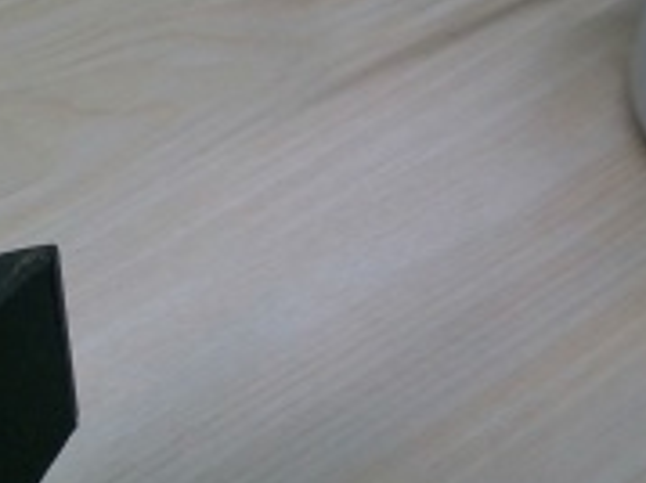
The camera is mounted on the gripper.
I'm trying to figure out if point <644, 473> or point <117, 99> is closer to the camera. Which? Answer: Pretty sure it's point <644, 473>.
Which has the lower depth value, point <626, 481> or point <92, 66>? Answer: Going with point <626, 481>.
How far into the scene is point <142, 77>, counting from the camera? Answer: It's roughly 22.2 centimeters from the lens.
